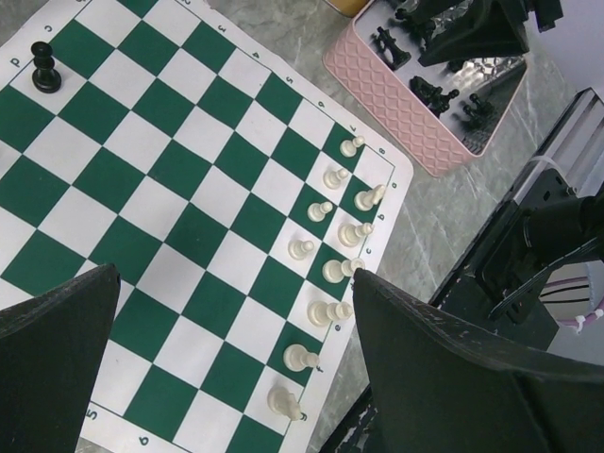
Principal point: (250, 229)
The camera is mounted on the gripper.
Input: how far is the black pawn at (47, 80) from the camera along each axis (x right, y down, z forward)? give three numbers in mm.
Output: (-141, -103, 281)
